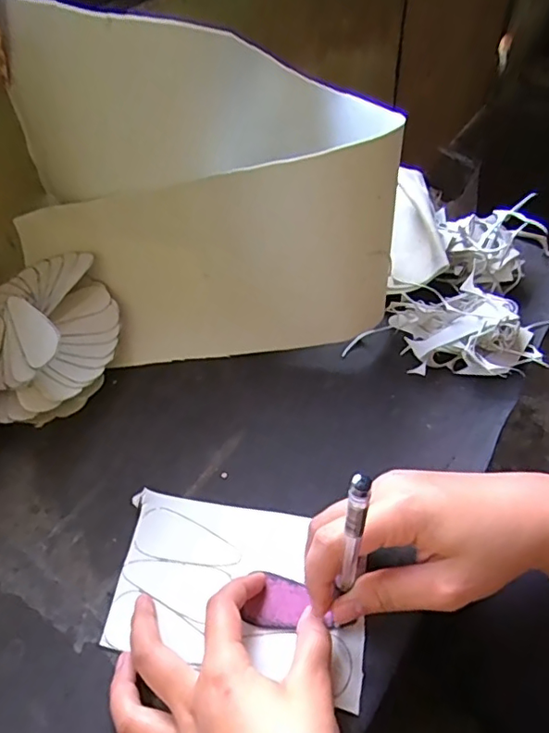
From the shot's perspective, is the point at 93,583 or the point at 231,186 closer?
the point at 93,583

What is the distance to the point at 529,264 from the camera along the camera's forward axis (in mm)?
498

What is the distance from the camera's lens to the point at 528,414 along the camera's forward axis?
3.019 ft

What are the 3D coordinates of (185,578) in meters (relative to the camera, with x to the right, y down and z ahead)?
(-0.055, 0.132, 0.332)

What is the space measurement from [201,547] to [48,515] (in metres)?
0.112

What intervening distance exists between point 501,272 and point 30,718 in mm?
454

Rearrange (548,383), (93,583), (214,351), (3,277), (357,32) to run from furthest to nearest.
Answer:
(548,383) > (357,32) > (3,277) > (214,351) > (93,583)

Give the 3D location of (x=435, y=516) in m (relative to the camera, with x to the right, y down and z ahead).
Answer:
(0.077, 0.072, 0.257)

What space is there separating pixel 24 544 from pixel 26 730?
10.8cm

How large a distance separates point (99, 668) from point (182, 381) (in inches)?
8.29

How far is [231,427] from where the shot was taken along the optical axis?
406 millimetres

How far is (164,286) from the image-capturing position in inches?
17.41

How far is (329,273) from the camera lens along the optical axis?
1.411ft

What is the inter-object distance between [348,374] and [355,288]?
71 mm

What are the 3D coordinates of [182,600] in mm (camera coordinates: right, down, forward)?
(-55, 141, 324)

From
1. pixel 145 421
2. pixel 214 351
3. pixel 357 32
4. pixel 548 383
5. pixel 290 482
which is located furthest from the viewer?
pixel 548 383

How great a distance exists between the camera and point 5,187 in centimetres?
48.0

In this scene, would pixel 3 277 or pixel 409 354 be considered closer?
pixel 409 354

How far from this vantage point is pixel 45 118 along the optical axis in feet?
1.440

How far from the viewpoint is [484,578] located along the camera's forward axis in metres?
0.254

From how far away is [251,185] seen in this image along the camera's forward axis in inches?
15.49

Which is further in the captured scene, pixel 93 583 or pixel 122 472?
pixel 122 472
